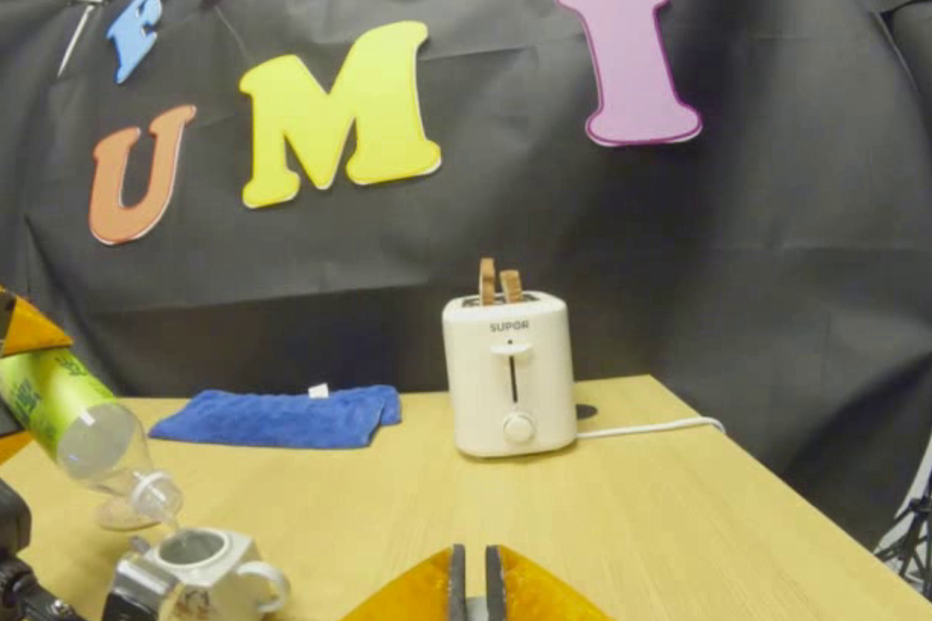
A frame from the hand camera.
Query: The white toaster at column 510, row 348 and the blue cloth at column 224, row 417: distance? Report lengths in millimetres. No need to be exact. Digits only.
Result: 440
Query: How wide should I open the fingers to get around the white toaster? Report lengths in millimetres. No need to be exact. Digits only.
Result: 123
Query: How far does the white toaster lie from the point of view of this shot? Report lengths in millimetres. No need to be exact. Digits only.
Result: 457
